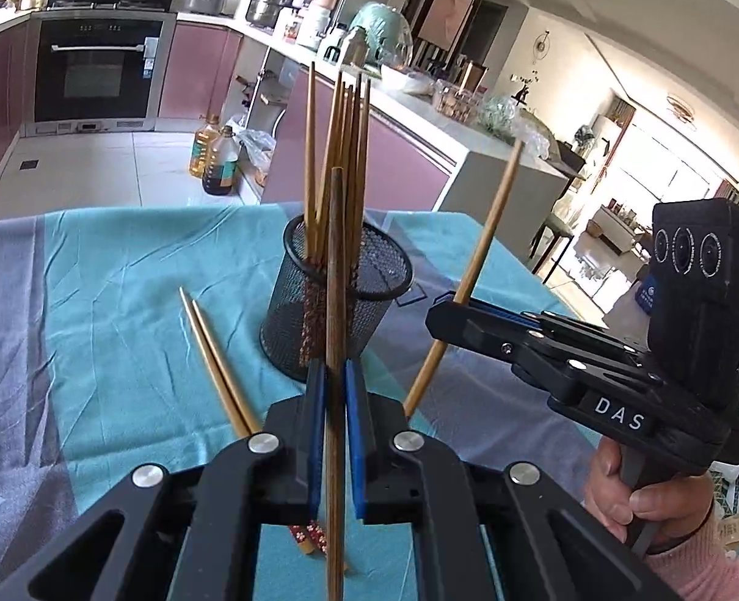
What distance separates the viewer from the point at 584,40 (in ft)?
12.31

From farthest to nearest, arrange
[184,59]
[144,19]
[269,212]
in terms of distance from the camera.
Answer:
[184,59]
[144,19]
[269,212]

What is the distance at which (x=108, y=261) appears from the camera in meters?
0.26

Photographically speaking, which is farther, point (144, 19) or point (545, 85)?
point (545, 85)

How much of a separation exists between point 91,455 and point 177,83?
2349mm

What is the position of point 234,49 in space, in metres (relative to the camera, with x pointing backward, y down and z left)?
(-1.689, -1.419, 0.738)

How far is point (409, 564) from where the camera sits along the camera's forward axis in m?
0.20

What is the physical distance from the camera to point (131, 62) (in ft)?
4.91

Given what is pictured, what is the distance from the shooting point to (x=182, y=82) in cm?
178.8

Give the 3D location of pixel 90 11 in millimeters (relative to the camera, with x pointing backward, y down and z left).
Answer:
(-1119, -1533, 1458)

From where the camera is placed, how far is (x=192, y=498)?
66 mm

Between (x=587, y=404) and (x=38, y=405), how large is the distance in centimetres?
28.7

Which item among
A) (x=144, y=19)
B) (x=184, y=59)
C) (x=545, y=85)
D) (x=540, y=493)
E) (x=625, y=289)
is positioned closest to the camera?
(x=540, y=493)

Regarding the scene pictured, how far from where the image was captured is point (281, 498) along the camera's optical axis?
0.07m

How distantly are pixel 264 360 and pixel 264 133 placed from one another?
1.59 metres

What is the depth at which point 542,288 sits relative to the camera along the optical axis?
1.810ft

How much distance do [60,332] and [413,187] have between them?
795 mm

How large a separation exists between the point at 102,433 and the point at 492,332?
0.22 m

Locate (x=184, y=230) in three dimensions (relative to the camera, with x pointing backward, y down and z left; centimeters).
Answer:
(-32.6, -6.6, 17.6)

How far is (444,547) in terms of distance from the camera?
54mm

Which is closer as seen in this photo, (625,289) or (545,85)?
(625,289)

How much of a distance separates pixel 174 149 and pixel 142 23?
32.22 inches
